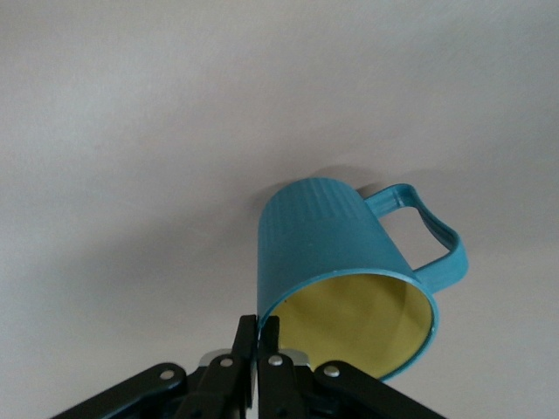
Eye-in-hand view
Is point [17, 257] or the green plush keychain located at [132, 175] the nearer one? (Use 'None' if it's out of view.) None
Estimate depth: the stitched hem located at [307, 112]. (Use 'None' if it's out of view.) None
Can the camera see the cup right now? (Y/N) Y
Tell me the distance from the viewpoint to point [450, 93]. approximately 21.6 cm
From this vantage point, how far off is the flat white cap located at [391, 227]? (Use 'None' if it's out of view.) None
